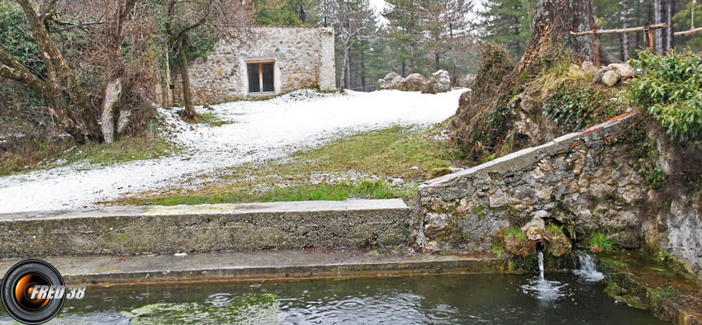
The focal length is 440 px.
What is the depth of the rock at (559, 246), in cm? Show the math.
Endpoints: (546, 246), (572, 246)
Real span ≈ 25.5 cm
Apparent span = 572 - 546 = 26 px
Depth = focal length * real span / apparent span = 440 * 25.5 / 26 = 431.5 cm
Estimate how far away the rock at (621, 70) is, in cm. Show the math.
Endpoints: (607, 68), (634, 69)
Real span ≈ 35.3 cm
Apparent span = sqrt((634 - 607)^2 + (69 - 68)^2) = 27 px
Depth = focal length * real span / apparent span = 440 * 35.3 / 27 = 575.3 cm
